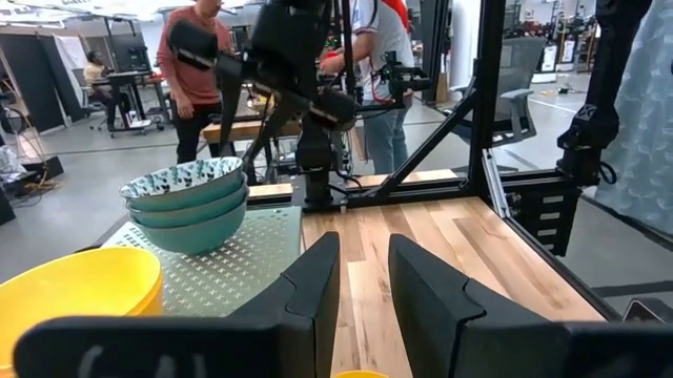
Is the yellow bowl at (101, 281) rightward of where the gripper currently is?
no
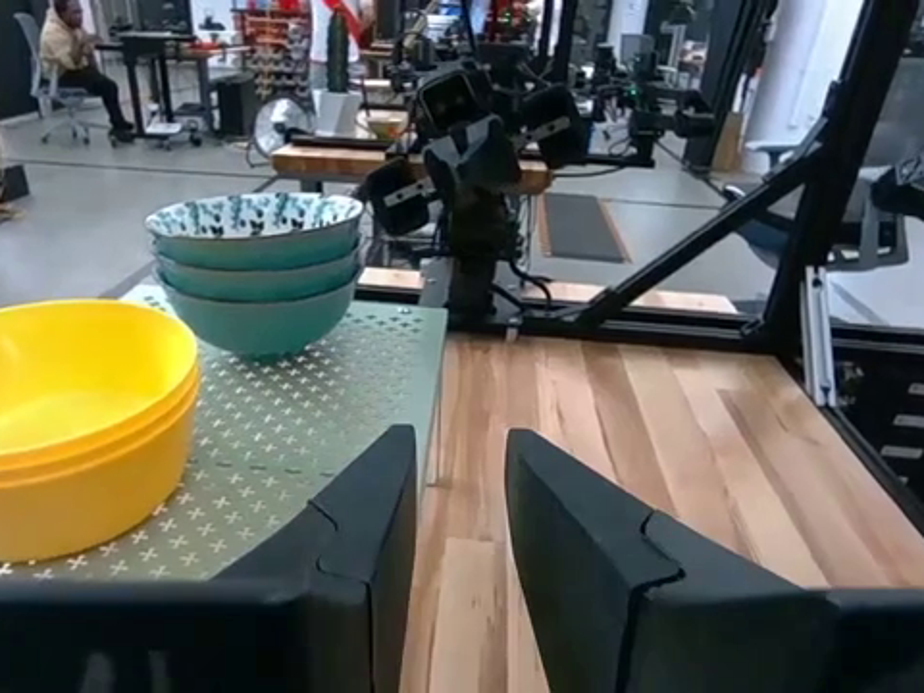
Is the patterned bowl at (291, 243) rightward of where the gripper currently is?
no
